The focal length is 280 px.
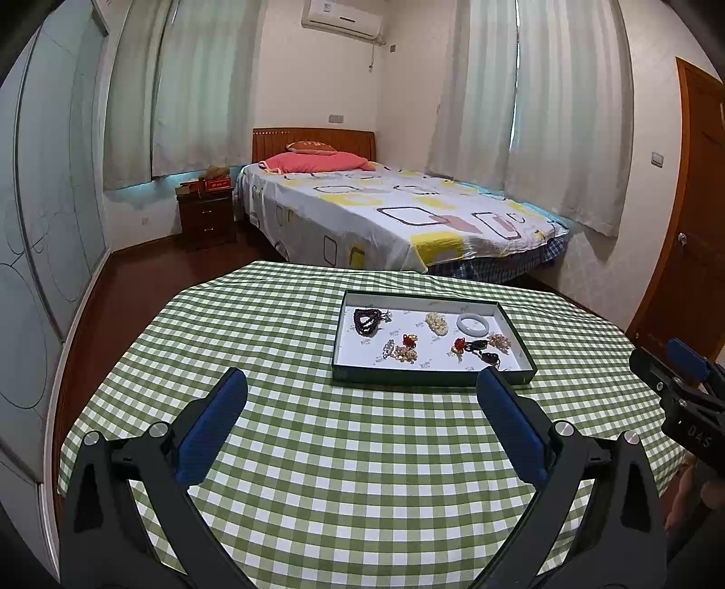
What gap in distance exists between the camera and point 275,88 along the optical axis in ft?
6.511

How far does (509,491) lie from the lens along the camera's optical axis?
0.238 meters

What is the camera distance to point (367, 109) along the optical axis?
2.624m

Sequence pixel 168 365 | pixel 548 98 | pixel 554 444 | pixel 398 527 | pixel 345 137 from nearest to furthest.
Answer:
1. pixel 554 444
2. pixel 398 527
3. pixel 168 365
4. pixel 548 98
5. pixel 345 137

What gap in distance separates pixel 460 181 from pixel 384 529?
223.5 centimetres

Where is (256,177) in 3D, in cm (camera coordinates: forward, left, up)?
(182.5, 77.9, 83.9)

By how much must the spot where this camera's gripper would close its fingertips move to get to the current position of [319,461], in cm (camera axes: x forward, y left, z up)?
(14.9, 5.0, -16.2)

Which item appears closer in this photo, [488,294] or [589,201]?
[488,294]

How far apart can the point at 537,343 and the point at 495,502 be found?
0.365 m

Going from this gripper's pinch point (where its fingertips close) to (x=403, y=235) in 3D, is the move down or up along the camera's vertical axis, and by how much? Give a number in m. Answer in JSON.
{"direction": "up", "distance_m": 0.195}

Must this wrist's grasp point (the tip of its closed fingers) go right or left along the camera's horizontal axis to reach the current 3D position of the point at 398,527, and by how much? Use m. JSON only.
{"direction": "right", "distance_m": 0.037}

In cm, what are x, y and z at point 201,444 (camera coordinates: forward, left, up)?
(6.9, 5.2, -4.9)

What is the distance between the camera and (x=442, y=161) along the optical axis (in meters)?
2.100

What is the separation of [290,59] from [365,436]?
293.4 centimetres

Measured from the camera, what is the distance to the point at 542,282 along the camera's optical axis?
1.718 m

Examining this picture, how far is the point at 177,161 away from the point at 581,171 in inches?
115.07

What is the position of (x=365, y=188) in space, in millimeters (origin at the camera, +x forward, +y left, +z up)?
(1423, -16, 553)

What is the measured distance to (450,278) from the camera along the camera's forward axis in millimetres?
742

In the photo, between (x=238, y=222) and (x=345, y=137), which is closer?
(x=238, y=222)

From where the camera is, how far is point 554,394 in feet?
1.216

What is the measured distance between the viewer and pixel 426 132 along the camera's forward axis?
2232 mm

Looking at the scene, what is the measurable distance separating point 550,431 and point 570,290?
2.022m

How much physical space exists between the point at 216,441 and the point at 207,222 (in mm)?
2254

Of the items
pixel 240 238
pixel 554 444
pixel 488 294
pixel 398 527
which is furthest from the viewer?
pixel 240 238

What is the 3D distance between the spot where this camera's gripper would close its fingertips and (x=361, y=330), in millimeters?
362

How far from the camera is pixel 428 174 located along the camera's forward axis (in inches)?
89.79
